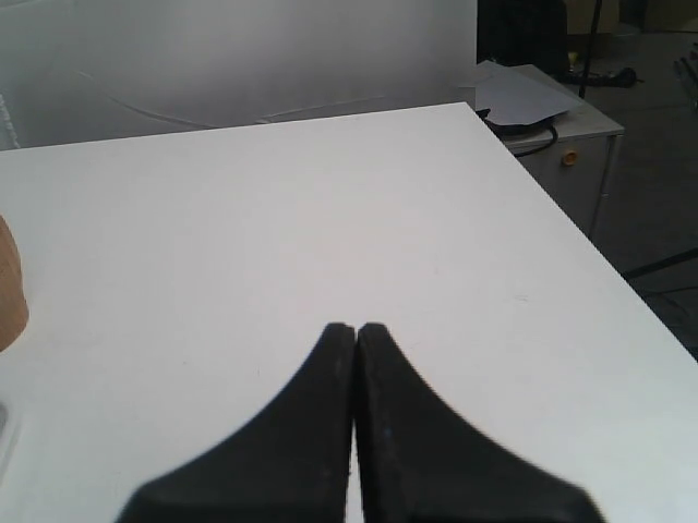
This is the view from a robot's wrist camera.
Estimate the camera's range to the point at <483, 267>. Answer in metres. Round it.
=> It's about 0.43 metres away.
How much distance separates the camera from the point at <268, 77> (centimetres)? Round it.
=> Approximately 77 centimetres.
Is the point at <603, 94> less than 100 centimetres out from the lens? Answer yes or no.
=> no
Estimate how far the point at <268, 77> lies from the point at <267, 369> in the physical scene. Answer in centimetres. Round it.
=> Best guess: 53 centimetres.
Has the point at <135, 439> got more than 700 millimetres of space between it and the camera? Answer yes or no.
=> no
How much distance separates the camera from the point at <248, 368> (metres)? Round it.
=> I'd say 0.35 metres.
